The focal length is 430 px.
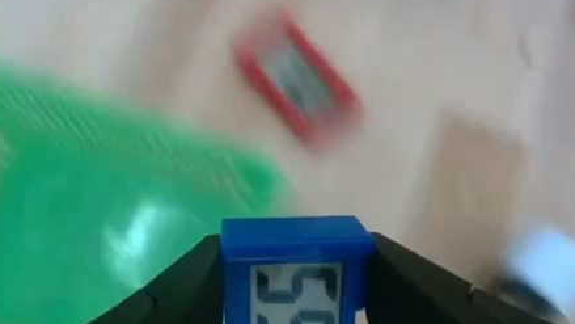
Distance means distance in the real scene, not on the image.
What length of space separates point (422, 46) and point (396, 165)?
0.251 ft

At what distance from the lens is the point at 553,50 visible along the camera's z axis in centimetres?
26.3

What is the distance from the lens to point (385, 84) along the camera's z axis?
0.248 metres

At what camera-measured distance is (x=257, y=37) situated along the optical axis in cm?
25.2

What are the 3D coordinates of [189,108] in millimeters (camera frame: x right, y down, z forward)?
(-55, -30, 235)

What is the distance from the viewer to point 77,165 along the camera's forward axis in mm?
220

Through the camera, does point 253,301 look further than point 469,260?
No

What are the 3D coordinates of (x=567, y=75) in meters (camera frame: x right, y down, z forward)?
(0.163, -0.050, 0.259)

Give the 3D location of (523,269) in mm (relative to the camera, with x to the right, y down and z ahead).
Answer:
(105, 48, 194)

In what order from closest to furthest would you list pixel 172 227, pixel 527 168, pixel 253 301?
pixel 253 301 < pixel 172 227 < pixel 527 168

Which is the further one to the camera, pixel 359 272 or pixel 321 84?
pixel 321 84

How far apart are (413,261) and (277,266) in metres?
0.028

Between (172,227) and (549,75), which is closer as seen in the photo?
(172,227)

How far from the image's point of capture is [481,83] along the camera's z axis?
253mm

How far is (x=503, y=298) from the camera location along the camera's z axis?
0.685ft

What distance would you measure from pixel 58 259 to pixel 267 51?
0.160 m

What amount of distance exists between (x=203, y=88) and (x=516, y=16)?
19.4cm

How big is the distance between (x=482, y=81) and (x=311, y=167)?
0.371ft

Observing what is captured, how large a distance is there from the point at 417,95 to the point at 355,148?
49mm

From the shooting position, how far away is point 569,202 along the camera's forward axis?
235mm

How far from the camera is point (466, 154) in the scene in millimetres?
239

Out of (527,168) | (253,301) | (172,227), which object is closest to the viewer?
(253,301)

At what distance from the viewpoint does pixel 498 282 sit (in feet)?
0.715
